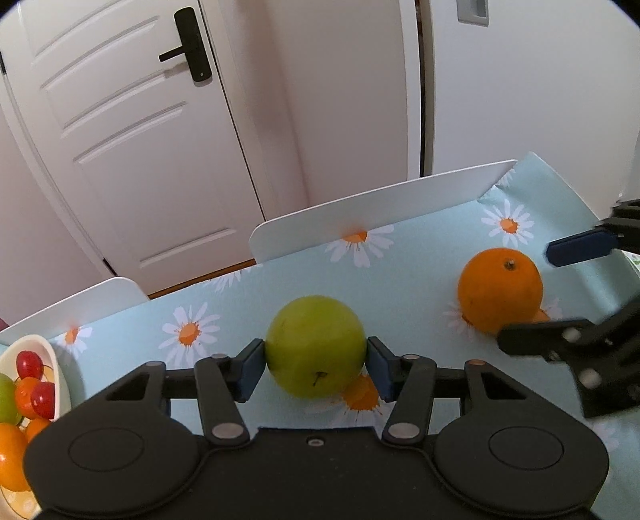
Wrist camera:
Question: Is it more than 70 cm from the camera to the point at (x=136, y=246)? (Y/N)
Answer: Y.

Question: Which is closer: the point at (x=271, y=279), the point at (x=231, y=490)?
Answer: point at (x=231, y=490)

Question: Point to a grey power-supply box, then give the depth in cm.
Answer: Not visible.

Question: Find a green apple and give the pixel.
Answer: (x=316, y=346)

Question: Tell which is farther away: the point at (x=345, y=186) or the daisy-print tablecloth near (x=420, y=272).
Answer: point at (x=345, y=186)

